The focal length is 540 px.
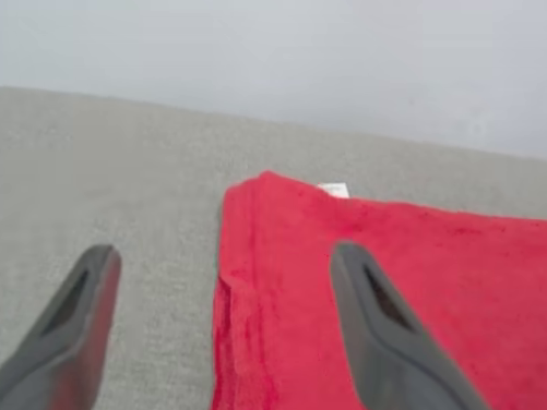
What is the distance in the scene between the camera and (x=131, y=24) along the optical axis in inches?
24.33

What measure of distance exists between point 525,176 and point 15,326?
13.41 inches

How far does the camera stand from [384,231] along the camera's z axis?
0.969 feet

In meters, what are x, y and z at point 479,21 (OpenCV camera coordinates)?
(0.229, -0.205, 0.623)

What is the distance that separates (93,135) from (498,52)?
497 mm

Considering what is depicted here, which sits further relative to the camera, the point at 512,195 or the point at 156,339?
the point at 512,195

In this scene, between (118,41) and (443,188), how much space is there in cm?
44.5

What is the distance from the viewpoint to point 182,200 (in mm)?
296

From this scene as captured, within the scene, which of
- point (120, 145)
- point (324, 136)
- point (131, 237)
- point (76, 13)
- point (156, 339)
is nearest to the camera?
point (156, 339)

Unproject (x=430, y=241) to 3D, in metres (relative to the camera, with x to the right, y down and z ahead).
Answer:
(0.084, 0.020, 0.296)

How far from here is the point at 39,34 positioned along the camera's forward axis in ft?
2.04

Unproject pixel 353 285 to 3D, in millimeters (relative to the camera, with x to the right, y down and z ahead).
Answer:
(14, 14, 96)

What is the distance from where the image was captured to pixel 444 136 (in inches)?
27.79

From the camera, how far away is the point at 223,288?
24.3cm

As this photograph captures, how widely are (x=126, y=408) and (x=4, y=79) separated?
0.59 metres

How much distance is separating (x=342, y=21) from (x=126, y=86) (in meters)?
0.27

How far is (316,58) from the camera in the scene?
64.5 centimetres

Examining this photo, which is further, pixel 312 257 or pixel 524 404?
pixel 312 257

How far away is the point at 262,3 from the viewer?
0.61 meters

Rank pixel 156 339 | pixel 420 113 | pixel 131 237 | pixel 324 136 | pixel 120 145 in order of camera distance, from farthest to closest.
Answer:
1. pixel 420 113
2. pixel 324 136
3. pixel 120 145
4. pixel 131 237
5. pixel 156 339

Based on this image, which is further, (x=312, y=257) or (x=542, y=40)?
(x=542, y=40)

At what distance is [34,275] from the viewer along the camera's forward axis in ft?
0.77

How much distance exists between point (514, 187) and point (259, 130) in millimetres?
175
